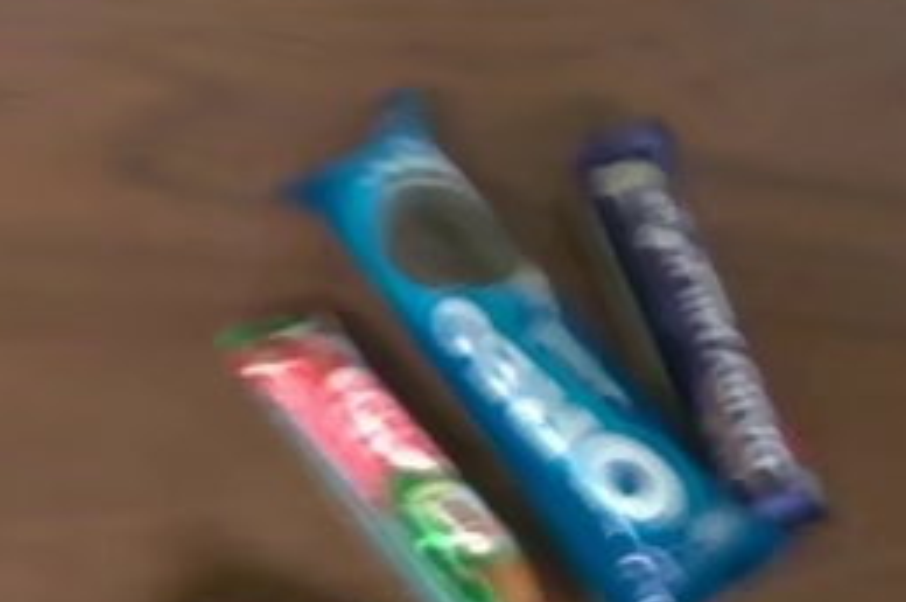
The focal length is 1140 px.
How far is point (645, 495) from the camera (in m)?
0.323
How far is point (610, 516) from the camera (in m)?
0.323
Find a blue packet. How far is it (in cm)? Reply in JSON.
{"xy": [662, 540], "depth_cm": 32.1}
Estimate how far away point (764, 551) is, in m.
0.331
